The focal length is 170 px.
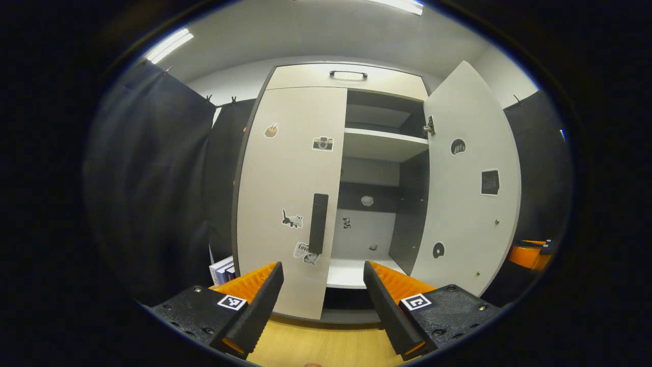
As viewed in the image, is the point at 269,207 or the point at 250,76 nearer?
the point at 269,207

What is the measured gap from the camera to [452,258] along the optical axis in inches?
8.37

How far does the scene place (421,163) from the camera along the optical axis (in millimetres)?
427

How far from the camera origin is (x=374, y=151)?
0.530m

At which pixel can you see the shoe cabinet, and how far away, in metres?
(305,204), 0.371 metres

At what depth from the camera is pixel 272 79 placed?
41.7 centimetres

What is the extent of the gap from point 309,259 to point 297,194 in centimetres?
18.3

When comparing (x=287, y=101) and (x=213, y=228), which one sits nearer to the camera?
(x=287, y=101)

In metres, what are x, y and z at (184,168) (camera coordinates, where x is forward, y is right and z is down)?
(0.762, -0.907, -0.127)

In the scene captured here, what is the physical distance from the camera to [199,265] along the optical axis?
78.9 centimetres

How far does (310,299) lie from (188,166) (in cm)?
109.1

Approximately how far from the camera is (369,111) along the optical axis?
0.519 m

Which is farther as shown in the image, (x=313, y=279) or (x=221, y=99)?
(x=221, y=99)

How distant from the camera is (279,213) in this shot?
14.73 inches

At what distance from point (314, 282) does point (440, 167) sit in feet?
1.482

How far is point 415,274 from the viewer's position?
0.327 metres

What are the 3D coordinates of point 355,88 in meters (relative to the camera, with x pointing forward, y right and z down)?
(0.391, 0.092, -0.319)

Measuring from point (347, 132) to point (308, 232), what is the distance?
29.1 cm
